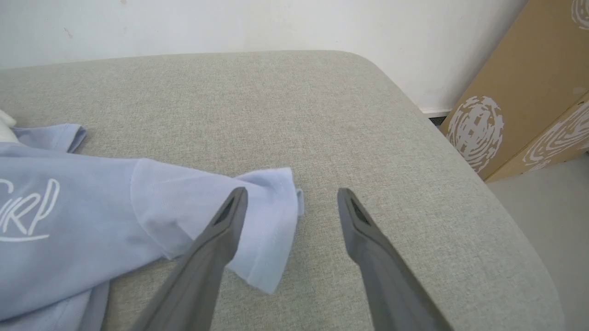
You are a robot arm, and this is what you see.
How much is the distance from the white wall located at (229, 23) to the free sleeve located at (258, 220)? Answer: 0.471 m.
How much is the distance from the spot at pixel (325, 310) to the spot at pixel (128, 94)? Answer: 0.301 m.
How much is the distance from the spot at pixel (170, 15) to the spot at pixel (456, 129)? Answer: 0.843 m.
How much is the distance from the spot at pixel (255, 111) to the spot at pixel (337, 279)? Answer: 0.189 m.
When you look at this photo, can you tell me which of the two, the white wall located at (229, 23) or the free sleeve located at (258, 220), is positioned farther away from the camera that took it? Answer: The white wall.
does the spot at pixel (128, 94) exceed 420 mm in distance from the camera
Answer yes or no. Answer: No.
